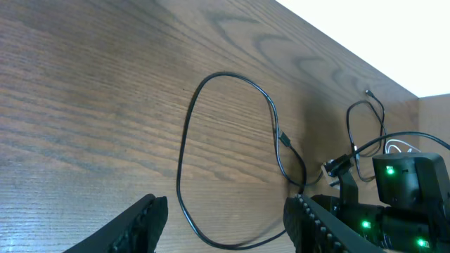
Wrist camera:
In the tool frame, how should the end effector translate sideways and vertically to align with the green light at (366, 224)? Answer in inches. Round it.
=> 8 in right; 7 in down
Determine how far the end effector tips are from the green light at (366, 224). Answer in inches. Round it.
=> roughly 12 in
